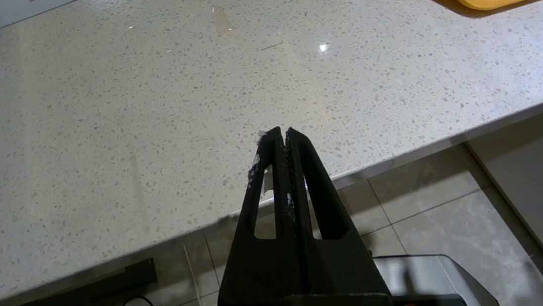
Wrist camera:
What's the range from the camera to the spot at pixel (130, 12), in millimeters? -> The camera is 329 millimeters from the spot at pixel (130, 12).
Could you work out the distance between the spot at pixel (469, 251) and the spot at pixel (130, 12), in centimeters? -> ~115.1 centimeters
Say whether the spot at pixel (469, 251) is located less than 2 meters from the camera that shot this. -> Yes.
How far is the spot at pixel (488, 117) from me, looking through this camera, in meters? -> It's about 0.287 meters away.
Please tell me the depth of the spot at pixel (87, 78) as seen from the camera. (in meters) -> About 0.295 meters from the camera.
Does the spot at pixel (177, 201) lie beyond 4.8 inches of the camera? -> Yes.
